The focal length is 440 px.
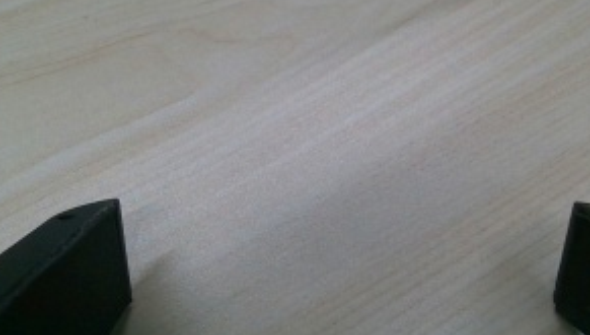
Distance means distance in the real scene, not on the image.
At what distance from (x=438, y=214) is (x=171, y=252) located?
64 mm

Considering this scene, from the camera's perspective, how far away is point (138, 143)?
118mm

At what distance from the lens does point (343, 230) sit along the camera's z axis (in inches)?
4.06

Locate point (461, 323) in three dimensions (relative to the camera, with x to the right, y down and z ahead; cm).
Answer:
(3.6, 3.4, 9.3)

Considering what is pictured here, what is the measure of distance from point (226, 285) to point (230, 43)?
0.245ft

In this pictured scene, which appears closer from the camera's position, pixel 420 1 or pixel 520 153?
pixel 520 153

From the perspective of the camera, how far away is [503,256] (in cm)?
9.9

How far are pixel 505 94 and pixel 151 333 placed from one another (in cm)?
10.9

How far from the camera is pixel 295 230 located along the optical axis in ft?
0.34

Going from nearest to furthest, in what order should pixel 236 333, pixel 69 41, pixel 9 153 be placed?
pixel 236 333 → pixel 9 153 → pixel 69 41

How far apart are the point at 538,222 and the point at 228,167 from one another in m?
0.08

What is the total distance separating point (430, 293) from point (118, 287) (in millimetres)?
65

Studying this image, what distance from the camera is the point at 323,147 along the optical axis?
0.12 metres

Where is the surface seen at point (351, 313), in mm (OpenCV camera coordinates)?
(13, 32, 95)

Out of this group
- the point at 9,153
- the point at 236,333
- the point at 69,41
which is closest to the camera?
the point at 236,333

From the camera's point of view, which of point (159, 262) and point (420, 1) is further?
point (420, 1)

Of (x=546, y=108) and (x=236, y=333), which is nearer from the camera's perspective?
(x=236, y=333)

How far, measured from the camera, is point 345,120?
119 mm

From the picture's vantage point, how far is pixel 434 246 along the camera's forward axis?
10.0 cm

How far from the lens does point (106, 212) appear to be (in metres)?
0.08

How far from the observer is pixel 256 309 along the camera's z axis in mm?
96

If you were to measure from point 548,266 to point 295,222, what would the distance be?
59 mm

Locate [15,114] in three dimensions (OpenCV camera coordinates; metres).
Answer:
(-0.078, -0.015, 0.124)
